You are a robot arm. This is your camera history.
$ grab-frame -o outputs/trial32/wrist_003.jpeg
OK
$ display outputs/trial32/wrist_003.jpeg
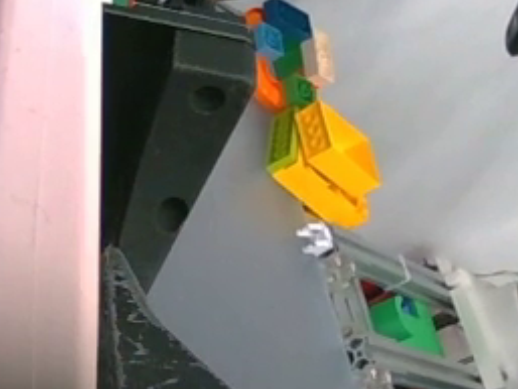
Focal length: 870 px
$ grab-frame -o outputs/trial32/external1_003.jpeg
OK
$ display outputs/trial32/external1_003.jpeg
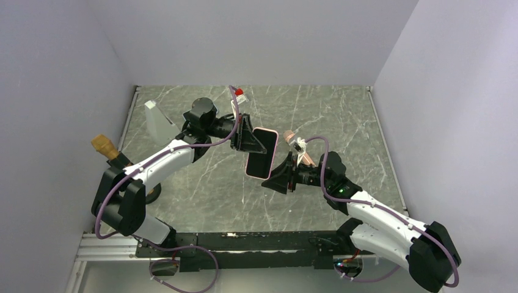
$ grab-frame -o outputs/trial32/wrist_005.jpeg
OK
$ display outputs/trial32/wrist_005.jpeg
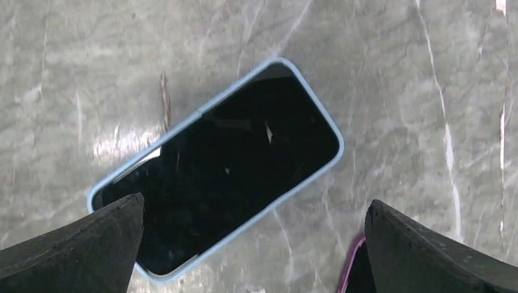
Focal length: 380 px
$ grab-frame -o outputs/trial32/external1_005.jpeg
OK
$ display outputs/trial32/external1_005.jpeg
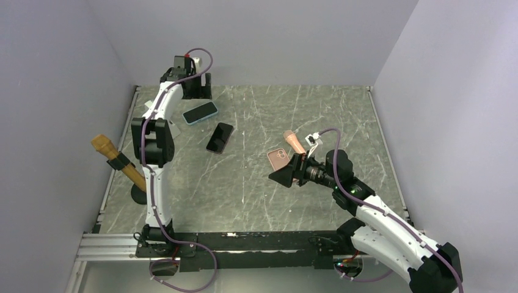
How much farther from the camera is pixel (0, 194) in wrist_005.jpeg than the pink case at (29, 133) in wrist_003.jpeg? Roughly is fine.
15 cm.
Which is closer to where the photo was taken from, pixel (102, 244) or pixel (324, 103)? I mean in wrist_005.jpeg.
Pixel (102, 244).
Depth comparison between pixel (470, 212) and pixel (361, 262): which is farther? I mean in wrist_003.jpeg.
Pixel (470, 212).
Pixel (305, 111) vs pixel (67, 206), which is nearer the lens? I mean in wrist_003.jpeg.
Pixel (67, 206).
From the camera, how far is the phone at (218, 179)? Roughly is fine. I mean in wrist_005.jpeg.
About 23 cm.
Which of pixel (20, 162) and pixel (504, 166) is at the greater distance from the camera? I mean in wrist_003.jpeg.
Pixel (504, 166).
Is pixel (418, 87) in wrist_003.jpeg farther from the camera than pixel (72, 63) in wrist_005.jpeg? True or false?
True.
